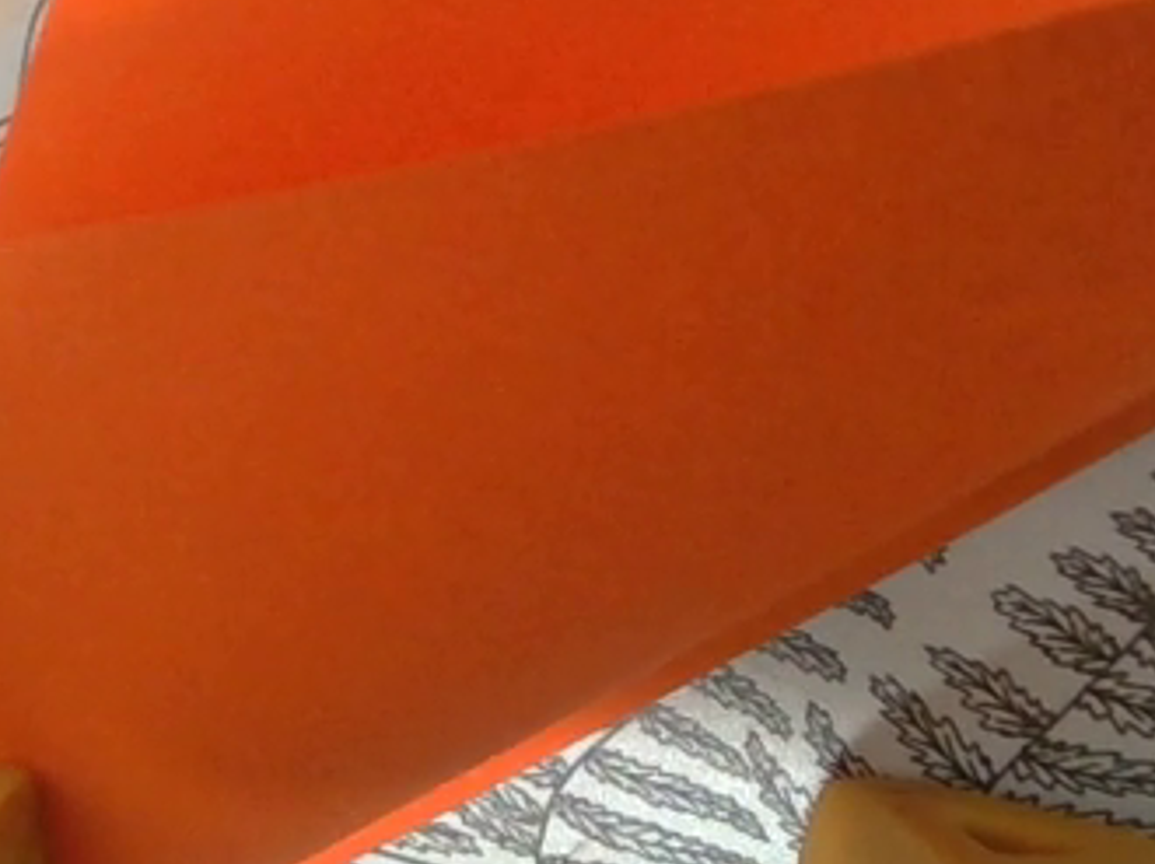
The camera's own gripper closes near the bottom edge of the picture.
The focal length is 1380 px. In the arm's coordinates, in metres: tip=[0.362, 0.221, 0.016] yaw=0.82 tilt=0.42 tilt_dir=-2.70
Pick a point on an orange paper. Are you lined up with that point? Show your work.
Orange paper: pixel (701, 71)
Where the gripper would land: (476, 788)
Error right in the picture: about 0.015 m
Error up in the picture: about 0.052 m
Picture right, in the arm's axes = (cos(yaw), sin(yaw)) = (cos(0.82), sin(0.82)) = (0.682, 0.731)
Picture up, in the arm's axes = (-sin(yaw), cos(yaw)) = (-0.731, 0.682)
Move = error right * picture right + error up * picture up = 0.015 * (0.682, 0.731) + 0.052 * (-0.731, 0.682) = (-0.028, 0.046) m
Goal = tip + move = (0.362, 0.221) + (-0.028, 0.046) = (0.334, 0.267) m
Length of the move = sqrt((-0.028)^2 + 0.046^2) = 0.054 m
Lined up (within 0.02 m)? 0.054 >= 0.02, so no
